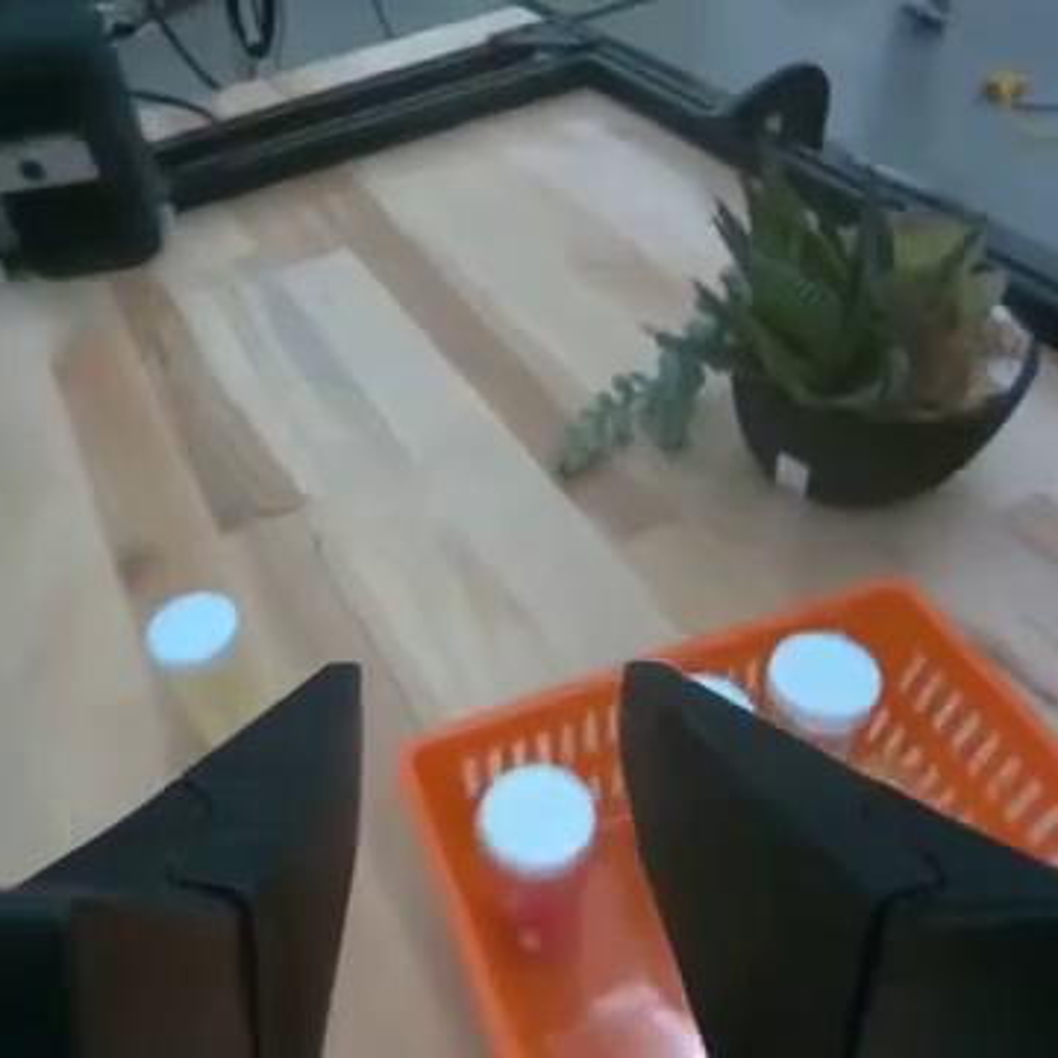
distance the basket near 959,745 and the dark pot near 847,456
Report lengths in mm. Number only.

113

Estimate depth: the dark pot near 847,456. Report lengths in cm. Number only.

32.8

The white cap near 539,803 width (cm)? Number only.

2.7

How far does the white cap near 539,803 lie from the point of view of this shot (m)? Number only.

0.223

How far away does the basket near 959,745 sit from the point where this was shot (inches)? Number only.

9.9

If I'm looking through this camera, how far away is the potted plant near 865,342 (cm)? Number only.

30.1

